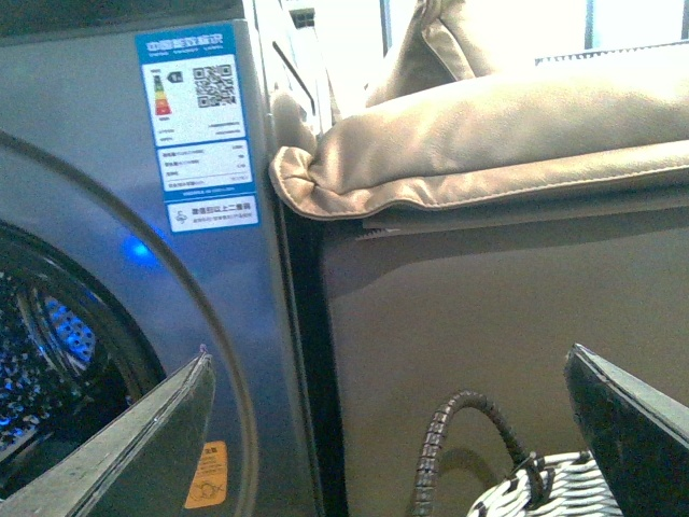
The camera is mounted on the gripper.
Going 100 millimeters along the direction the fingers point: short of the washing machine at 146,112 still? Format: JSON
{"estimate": true}
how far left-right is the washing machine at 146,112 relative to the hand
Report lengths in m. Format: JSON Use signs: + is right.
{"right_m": -0.145}
